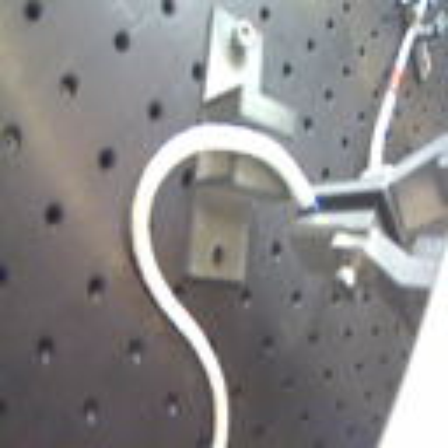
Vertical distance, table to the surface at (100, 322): 0 inches
